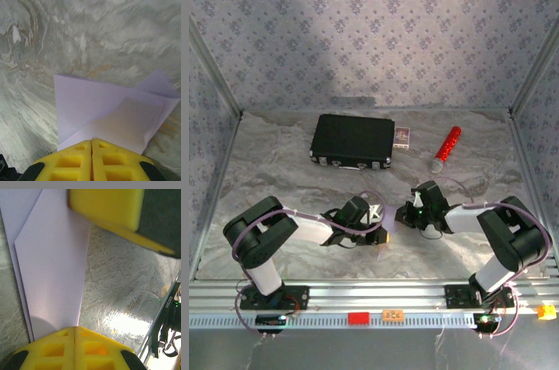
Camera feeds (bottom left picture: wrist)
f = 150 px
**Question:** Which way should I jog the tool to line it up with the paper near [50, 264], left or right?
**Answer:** Left.

